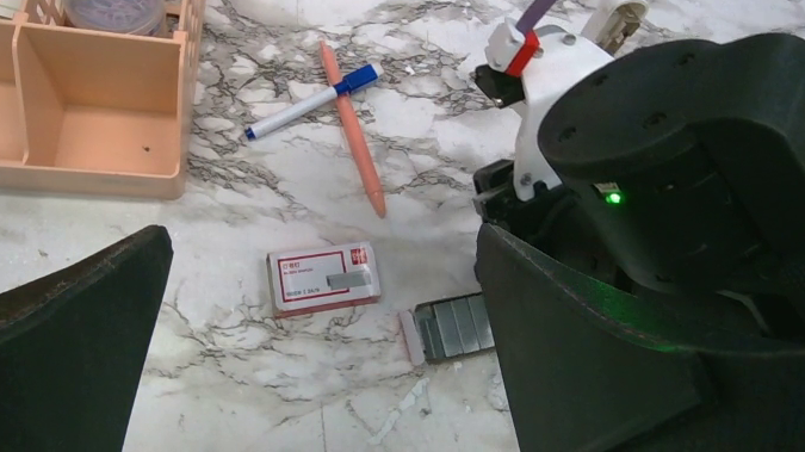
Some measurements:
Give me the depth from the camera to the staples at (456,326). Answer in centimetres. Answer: 34.2 centimetres
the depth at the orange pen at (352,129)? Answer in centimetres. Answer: 37.4 centimetres
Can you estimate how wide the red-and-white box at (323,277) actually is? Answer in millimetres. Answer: 38 millimetres
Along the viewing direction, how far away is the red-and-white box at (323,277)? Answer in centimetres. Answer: 32.6 centimetres
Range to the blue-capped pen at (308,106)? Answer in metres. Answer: 0.370 metres
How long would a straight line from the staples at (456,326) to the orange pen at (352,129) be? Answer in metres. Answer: 0.153 metres
